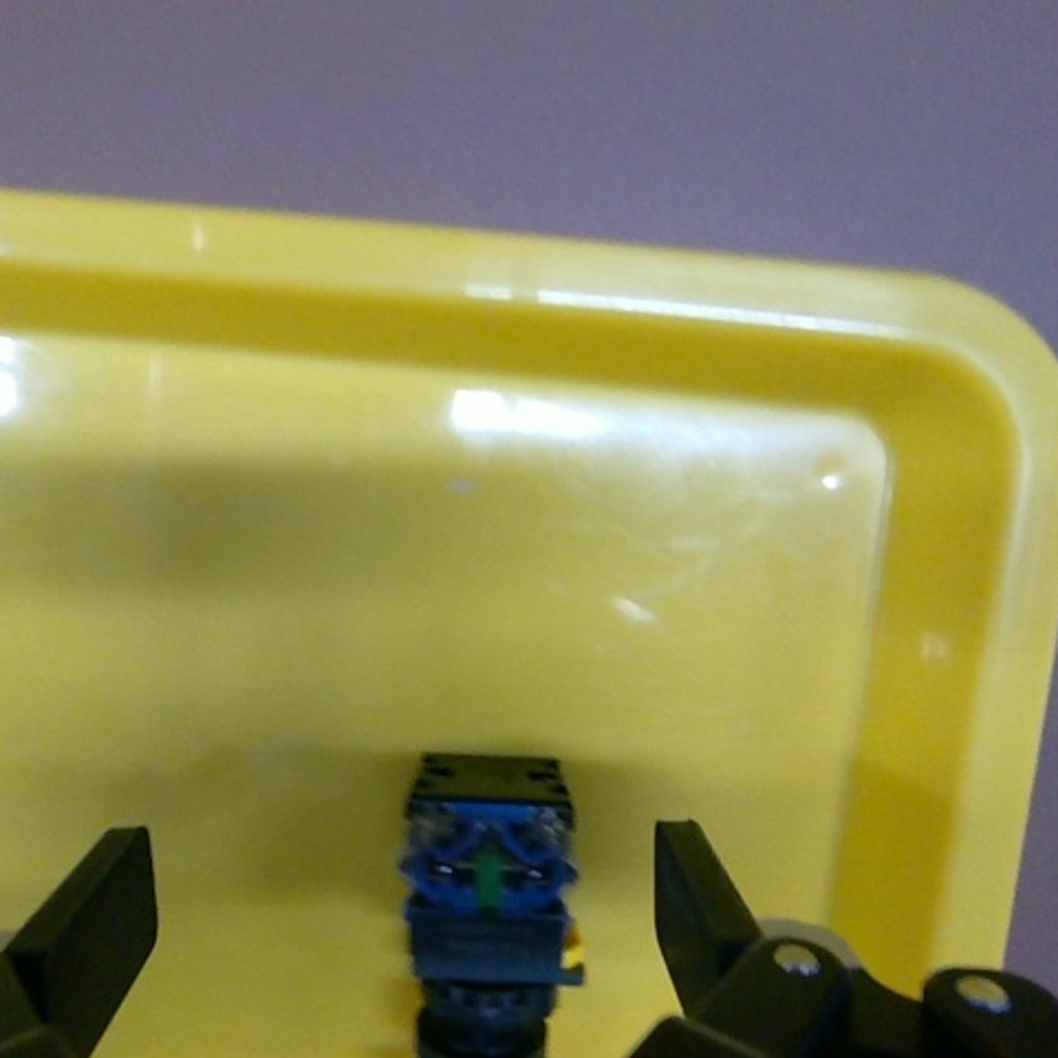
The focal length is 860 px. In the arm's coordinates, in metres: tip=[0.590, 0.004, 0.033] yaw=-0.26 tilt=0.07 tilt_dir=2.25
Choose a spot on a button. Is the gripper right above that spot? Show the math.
Button: at (492, 869)
Where the gripper would land: (410, 823)
Error right in the image ≈ 0.017 m
Error up in the image ≈ -0.008 m
Image right, in the arm's axes = (cos(yaw), sin(yaw)) = (cos(-0.26), sin(-0.26)) = (0.966, -0.257)
Image up, in the arm's axes = (-sin(yaw), cos(yaw)) = (0.257, 0.966)
Move = error right * image right + error up * image up = 0.017 * (0.966, -0.257) + (-0.008) * (0.257, 0.966) = (0.014, -0.012) m
New position = tip + move = (0.590, 0.004) + (0.014, -0.012) = (0.604, -0.008) m
Length of the move = sqrt(0.014^2 + (-0.012)^2) = 0.018 m
Lined up (within 0.02 m)? 0.018 < 0.02, so yes
